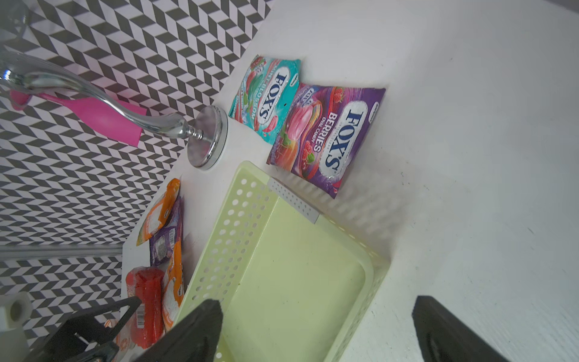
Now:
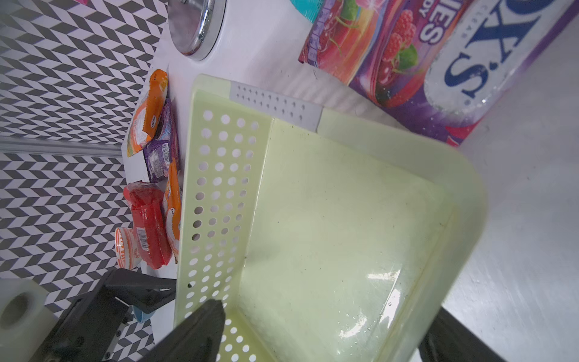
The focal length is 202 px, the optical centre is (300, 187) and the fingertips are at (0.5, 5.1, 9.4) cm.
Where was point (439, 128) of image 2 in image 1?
[328, 184]
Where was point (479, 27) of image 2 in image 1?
[331, 145]
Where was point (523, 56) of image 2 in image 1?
[348, 153]
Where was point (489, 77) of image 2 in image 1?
[340, 161]
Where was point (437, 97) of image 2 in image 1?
[324, 171]
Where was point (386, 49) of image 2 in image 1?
[302, 155]
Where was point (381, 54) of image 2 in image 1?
[301, 157]
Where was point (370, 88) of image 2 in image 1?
[299, 171]
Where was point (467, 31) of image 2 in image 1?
[328, 146]
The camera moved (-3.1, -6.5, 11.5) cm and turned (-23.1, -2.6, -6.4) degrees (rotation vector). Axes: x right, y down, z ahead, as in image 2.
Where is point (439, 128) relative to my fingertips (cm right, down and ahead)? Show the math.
In image 1: (328, 184)
Lens distortion: small
Without the rotation = (328, 184) rotated by (23.1, 2.6, 6.4) degrees = (346, 101)
Parallax in x = 346 − 439 = -93 px
Pixels from centre = 346 − 300 = 46 px
Depth = (focal length × move right − pixels from centre × move ahead) / parallax = (202 × (-3.1) − 46 × 11.5) / (-93) = (-626.2 − 529) / (-93) = -1155.2 / (-93) = 12.4 cm
Right of the camera = (x − centre x) × depth / focal length = (439 − 300) × 12.4 / 202 = 8.5 cm
Down from the camera = (y − centre y) × depth / focal length = (128 − 187) × 12.4 / 202 = -3.6 cm
From the fingertips = (right, down, depth) − fingertips = (8.5, -3.6, 12.4) − (0.5, 5.1, 9.4) = (8.0, -8.7, 3.0) cm
Would the fingertips close on that exact spot? no
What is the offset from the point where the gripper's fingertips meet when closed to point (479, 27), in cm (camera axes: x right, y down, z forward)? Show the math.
In image 1: (331, 145)
Lens distortion: small
Without the rotation = (331, 145) rotated by (23.1, 2.6, 6.4) degrees = (358, 51)
Parallax in x = 358 − 479 = -121 px
Pixels from centre = 358 − 300 = 58 px
Depth = (focal length × move right − pixels from centre × move ahead) / parallax = (202 × (-3.1) − 58 × 11.5) / (-121) = (-626.2 − 667) / (-121) = -1293.2 / (-121) = 10.7 cm
Right of the camera ≈ 9.4 cm
Down from the camera ≈ -8.0 cm
From the fingertips = (right, down, depth) − fingertips = (9.4, -8.0, 10.7) − (0.5, 5.1, 9.4) = (8.9, -13.1, 1.3) cm
Would the fingertips close on that exact spot? no
